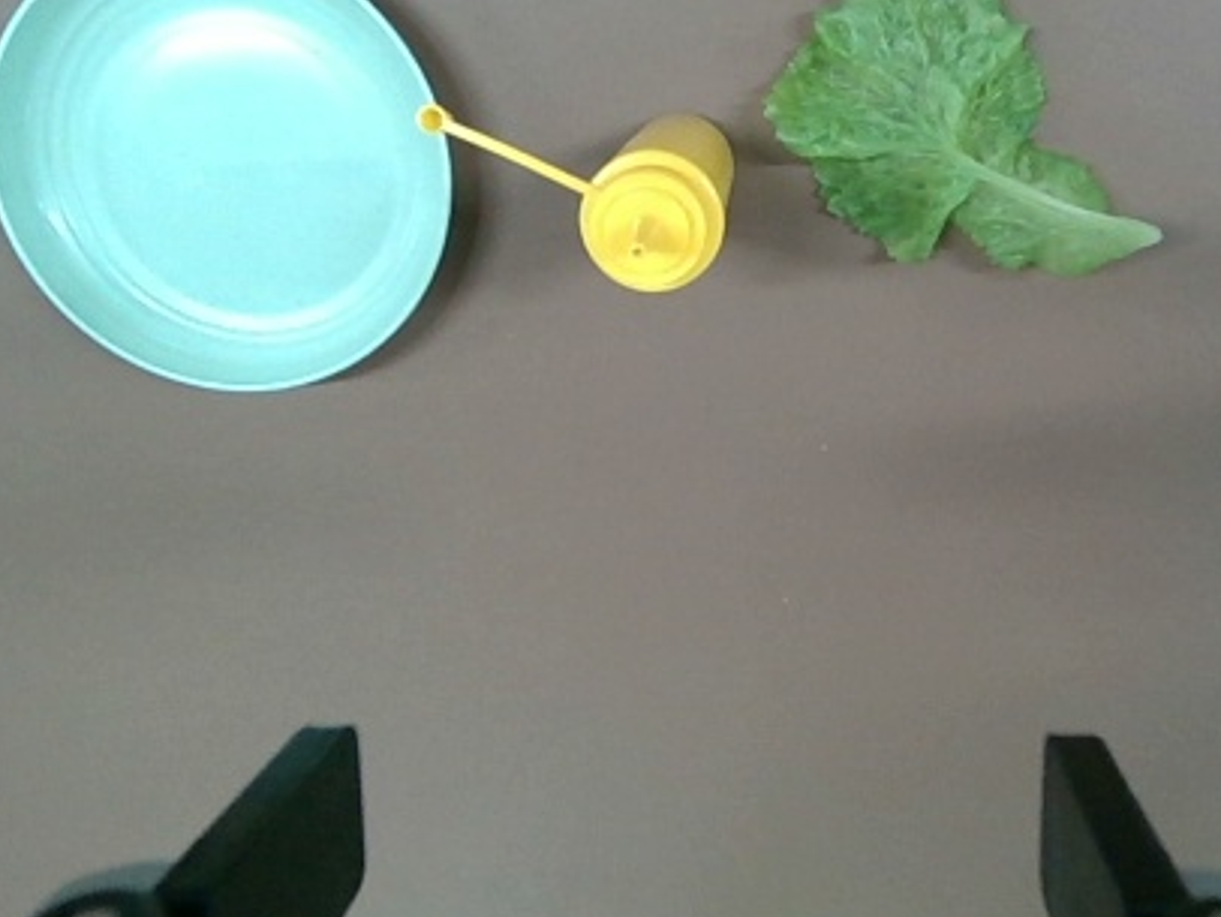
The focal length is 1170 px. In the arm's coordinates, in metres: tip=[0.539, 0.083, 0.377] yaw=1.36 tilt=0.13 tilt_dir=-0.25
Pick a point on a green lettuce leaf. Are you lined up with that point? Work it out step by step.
Green lettuce leaf: at (912, 94)
Where the gripper would land: (760, 268)
Offset right in the picture ≈ 0.066 m
Offset up in the picture ≈ 0.079 m
Picture right, in the arm's axes = (cos(yaw), sin(yaw)) = (cos(1.36), sin(1.36)) = (0.209, 0.978)
Picture up, in the arm's axes = (-sin(yaw), cos(yaw)) = (-0.978, 0.209)
Move = offset right × picture right + offset up × picture up = 0.066 × (0.209, 0.978) + 0.079 × (-0.978, 0.209) = (-0.063, 0.081) m
New position = tip + move = (0.539, 0.083) + (-0.063, 0.081) = (0.476, 0.164) m
Distance to move = √((-0.063)² + 0.081²) = 0.103 m
Lined up (within 0.02 m)? 0.103 ≥ 0.02, so no
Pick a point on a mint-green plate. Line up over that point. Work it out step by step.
Mint-green plate: at (218, 181)
Where the gripper would land: (760, 268)
Offset right in the picture ≈ -0.241 m
Offset up in the picture ≈ 0.045 m
Picture right, in the arm's axes = (cos(yaw), sin(yaw)) = (cos(1.36), sin(1.36)) = (0.209, 0.978)
Picture up, in the arm's axes = (-sin(yaw), cos(yaw)) = (-0.978, 0.209)
Move = offset right × picture right + offset up × picture up = -0.241 × (0.209, 0.978) + 0.045 × (-0.978, 0.209) = (-0.094, -0.226) m
New position = tip + move = (0.539, 0.083) + (-0.094, -0.226) = (0.445, -0.143) m
Distance to move = √((-0.094)² + (-0.226)²) = 0.245 m
Lined up before the move (within 0.02 m)? 0.245 ≥ 0.02, so no
